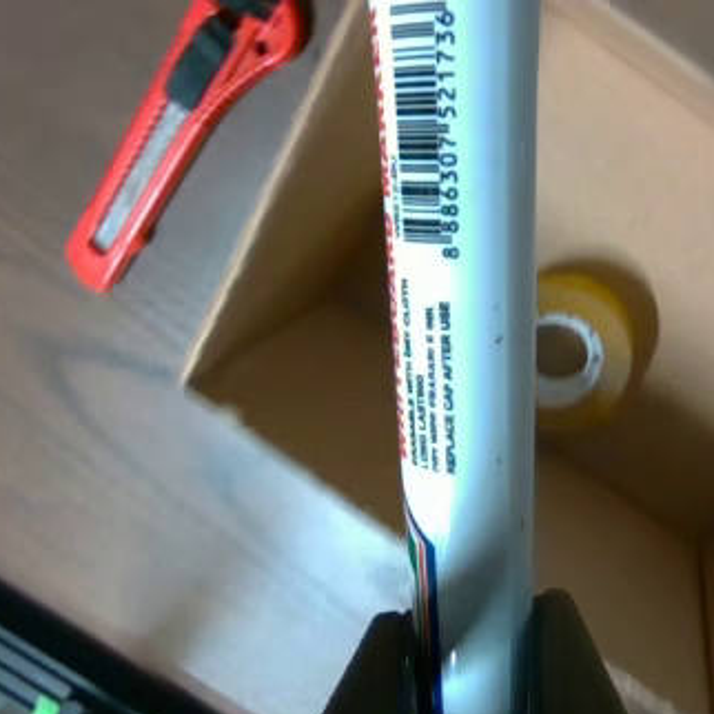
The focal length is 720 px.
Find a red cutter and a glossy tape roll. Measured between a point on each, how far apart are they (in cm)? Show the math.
Red cutter: pixel (238, 34), depth ~ 24.9 cm
Glossy tape roll: pixel (584, 322), depth ~ 25.5 cm
Difference in the image plane ~ 15.7 cm
Depth difference = 25.5 - 24.9 = 0.6 cm
Distance = sqrt(difference in the image plane**2 + depth difference**2) = sqrt(15.7**2 + 0.6**2) = 15.7 cm
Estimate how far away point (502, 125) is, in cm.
6.2
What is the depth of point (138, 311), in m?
0.313
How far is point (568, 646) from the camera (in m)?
0.076
